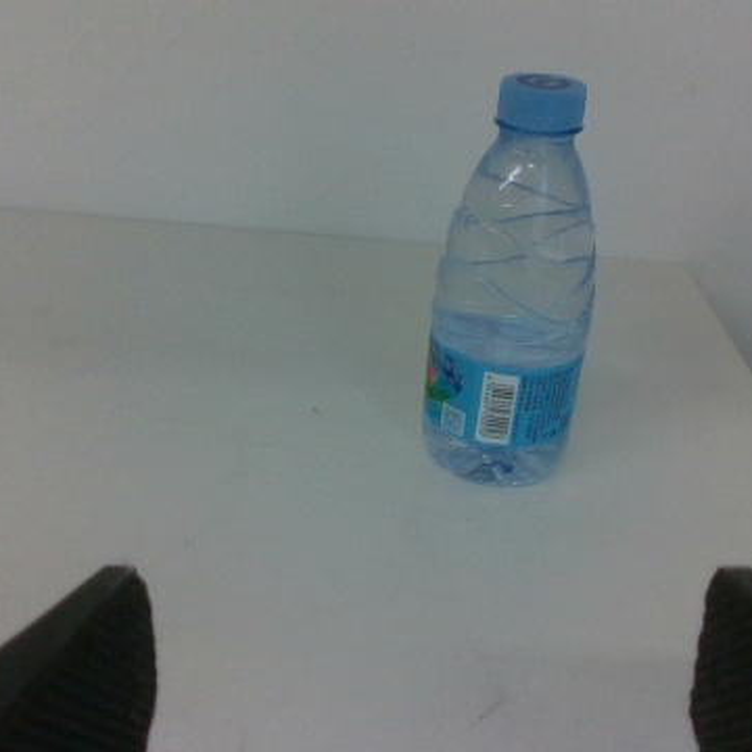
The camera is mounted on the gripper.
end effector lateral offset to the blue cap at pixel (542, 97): Right: 5.1 cm.
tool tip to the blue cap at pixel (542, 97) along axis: 26.1 cm.
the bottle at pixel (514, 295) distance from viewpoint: 37.1 cm.
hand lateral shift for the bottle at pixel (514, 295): Right: 4.4 cm.
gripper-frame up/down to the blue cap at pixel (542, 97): Up: 4.6 cm.
